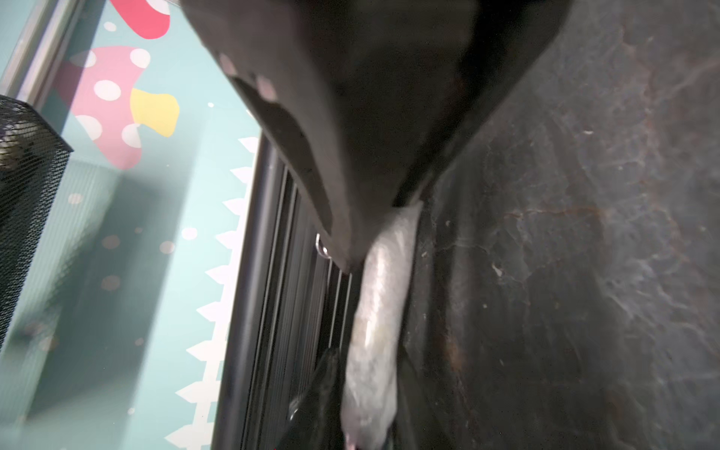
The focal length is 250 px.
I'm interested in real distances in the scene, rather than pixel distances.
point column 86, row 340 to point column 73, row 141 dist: 28.1 cm
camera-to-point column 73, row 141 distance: 38.4 cm
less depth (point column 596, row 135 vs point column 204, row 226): point column 596, row 135
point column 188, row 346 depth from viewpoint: 42.3 cm
